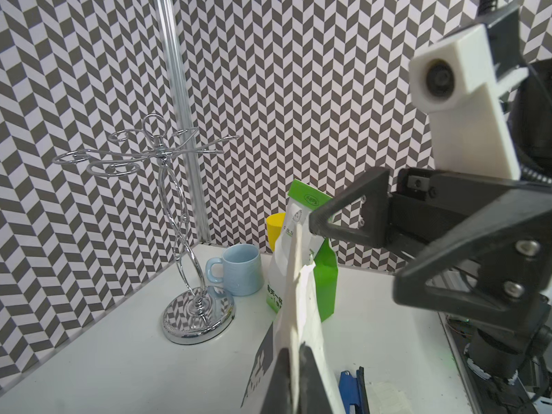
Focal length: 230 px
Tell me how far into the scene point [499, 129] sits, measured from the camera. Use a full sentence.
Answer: Looking through the camera, point [499, 129] is about 0.125m away.
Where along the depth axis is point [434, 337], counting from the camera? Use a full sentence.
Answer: Point [434, 337] has a depth from the camera of 0.420m.
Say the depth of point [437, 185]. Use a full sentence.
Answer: The depth at point [437, 185] is 0.153m.
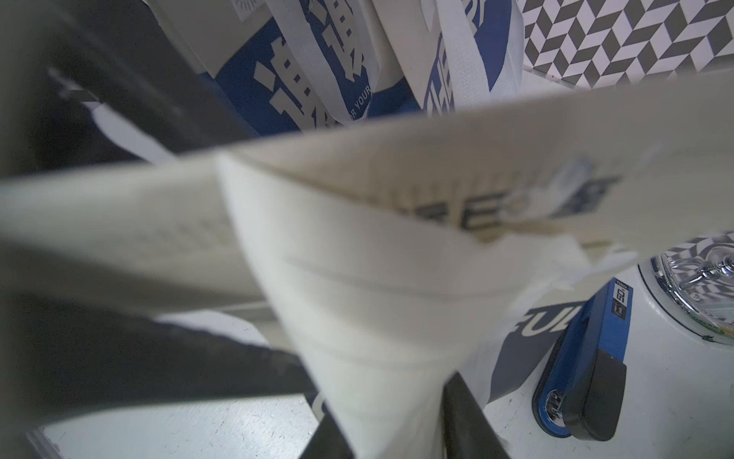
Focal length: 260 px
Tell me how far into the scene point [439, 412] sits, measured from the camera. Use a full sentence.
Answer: Looking through the camera, point [439, 412] is about 0.068m away.
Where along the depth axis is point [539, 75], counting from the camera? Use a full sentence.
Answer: Point [539, 75] has a depth from the camera of 0.421m.
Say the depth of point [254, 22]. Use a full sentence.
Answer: The depth at point [254, 22] is 0.174m.
